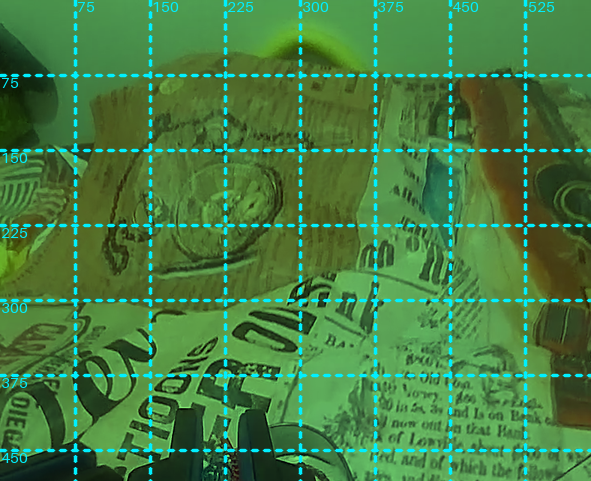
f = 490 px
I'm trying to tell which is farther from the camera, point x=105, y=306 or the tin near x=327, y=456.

Point x=105, y=306

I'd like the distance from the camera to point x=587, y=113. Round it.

23 inches

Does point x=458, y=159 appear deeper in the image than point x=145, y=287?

Yes

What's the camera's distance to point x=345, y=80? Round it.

29 inches

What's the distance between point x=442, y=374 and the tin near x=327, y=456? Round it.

4 inches

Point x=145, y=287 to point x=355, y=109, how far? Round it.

15 inches

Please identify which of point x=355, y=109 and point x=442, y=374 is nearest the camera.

Point x=442, y=374

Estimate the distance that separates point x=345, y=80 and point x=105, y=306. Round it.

19 inches

